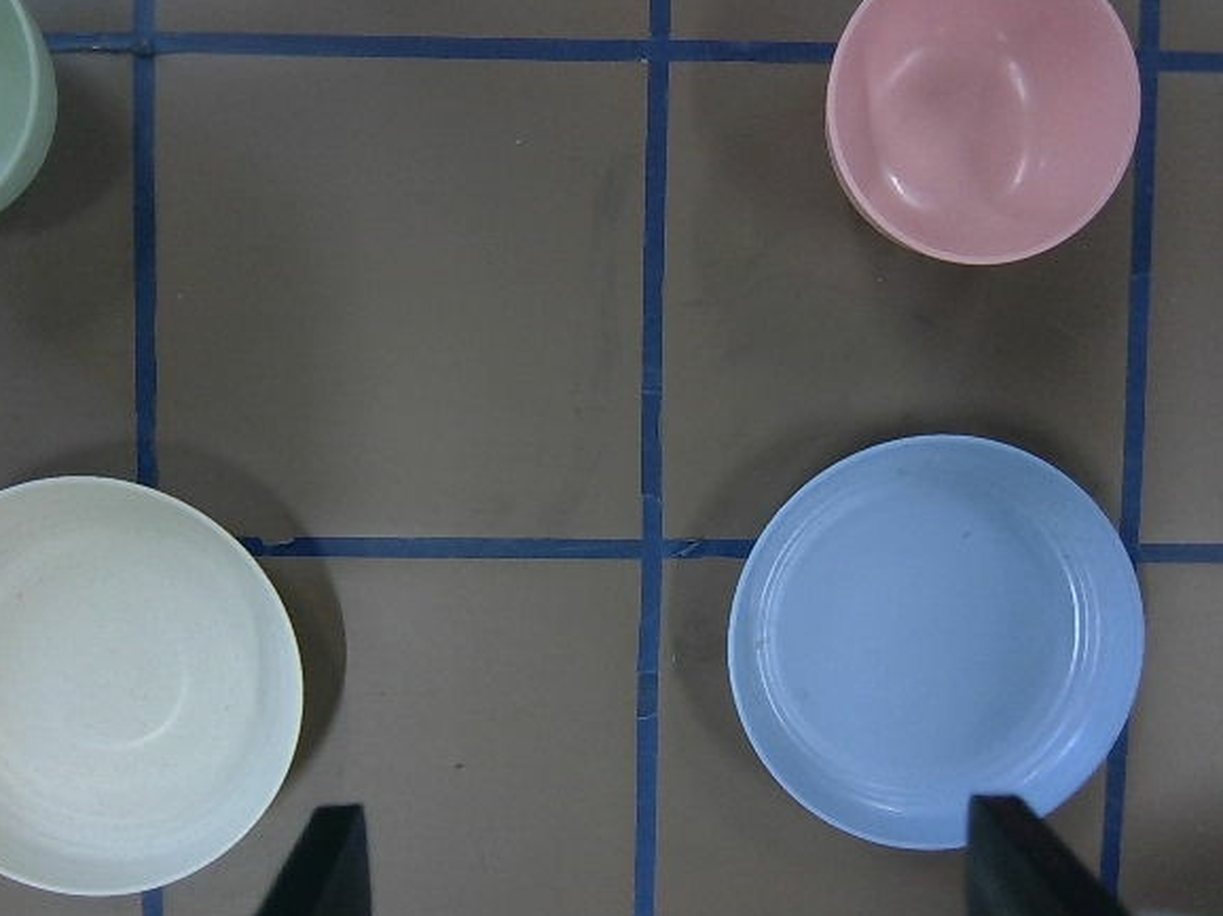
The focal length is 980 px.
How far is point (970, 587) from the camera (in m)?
0.483
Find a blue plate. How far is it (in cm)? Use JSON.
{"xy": [936, 637], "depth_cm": 48.4}
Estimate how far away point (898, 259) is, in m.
0.475
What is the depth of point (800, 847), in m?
0.493
